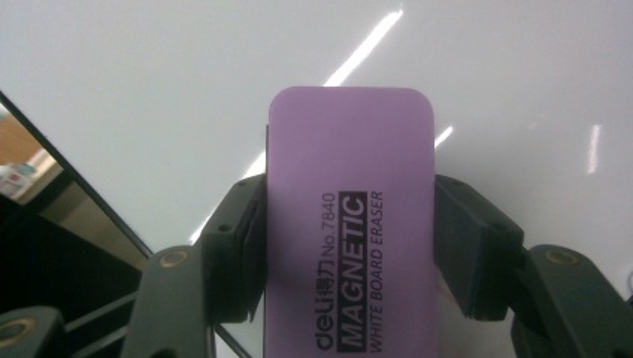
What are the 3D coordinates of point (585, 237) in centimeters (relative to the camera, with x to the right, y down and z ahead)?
(10.1, 2.2, 12.1)

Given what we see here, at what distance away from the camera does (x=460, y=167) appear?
0.123 meters

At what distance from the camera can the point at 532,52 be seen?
0.125 metres

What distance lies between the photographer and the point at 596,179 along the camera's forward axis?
122mm

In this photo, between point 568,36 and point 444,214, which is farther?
point 568,36

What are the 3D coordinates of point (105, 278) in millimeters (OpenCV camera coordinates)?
(-731, 343, 1111)

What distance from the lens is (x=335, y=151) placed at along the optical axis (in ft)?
0.316

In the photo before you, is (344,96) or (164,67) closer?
(344,96)

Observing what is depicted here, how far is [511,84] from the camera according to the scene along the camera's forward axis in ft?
0.408

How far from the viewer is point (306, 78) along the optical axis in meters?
0.128

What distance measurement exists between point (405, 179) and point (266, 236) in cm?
4.4

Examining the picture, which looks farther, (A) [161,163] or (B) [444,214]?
(A) [161,163]

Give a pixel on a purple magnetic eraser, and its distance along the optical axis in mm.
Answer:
(351,224), 96 mm

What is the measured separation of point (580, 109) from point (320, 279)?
0.387 feet

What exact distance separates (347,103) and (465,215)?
45 mm

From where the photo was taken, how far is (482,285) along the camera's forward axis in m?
0.070

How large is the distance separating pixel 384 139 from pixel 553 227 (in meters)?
0.080

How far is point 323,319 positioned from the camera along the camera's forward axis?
0.095 metres
